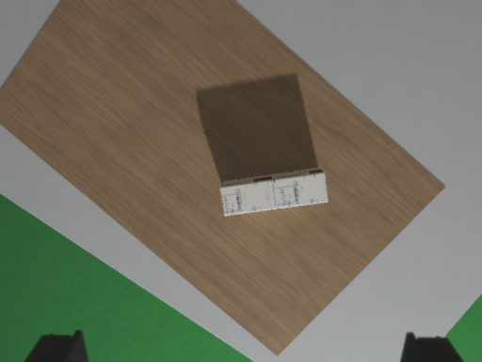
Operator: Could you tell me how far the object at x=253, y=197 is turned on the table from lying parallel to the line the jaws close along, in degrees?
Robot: 9
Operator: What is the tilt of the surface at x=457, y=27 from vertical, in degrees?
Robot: 90
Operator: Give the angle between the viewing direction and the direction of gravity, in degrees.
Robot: 9
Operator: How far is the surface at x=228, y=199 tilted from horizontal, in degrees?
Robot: 0
